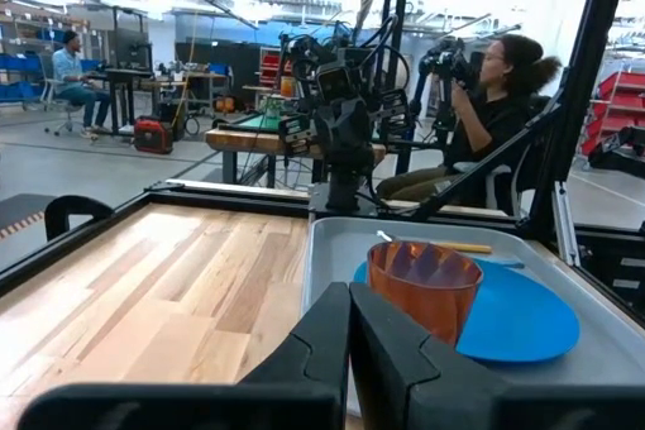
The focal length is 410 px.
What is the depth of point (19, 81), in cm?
462.9
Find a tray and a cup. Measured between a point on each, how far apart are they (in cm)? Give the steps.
Tray: at (616, 356), depth: about 41.7 cm
Cup: at (416, 266), depth: about 35.3 cm
Gap across the image: about 24.4 cm
Depth gap = 41.7 - 35.3 = 6.4 cm
Distance = sqrt(gap across the image^2 + depth gap^2) = sqrt(24.4^2 + 6.4^2) = 25.2 cm
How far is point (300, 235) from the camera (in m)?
0.685
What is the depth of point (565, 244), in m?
0.682
